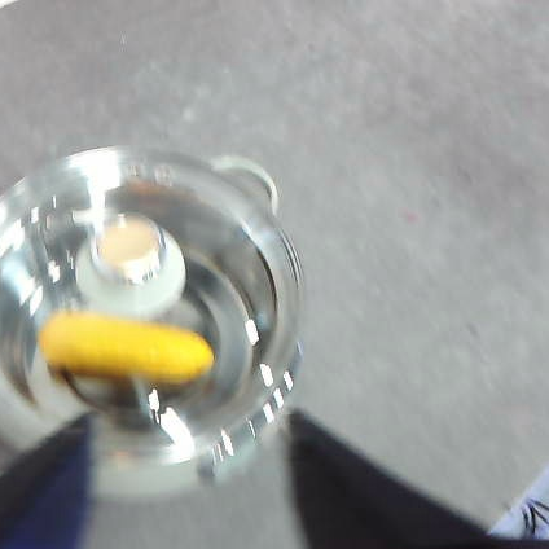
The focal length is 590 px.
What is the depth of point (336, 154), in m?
0.65
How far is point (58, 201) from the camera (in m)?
0.45
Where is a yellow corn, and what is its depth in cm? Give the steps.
Pixel: (128, 346)
Endpoints: (40, 336), (212, 364)
Apparent span = √((212 − 40)² + (364 − 336)²) = 174 px
Real span ≈ 13.5 cm
Depth = focal length × real span ÷ apparent span = 590 × 13.5 ÷ 174 = 45.8 cm
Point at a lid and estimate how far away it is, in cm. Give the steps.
Pixel: (11, 258)
Endpoints: (115, 497), (135, 150)
Apparent span = √((135 − 115)² + (497 − 150)²) = 348 px
Real span ≈ 26.3 cm
Depth = focal length × real span ÷ apparent span = 590 × 26.3 ÷ 348 = 44.6 cm
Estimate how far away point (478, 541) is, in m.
0.07
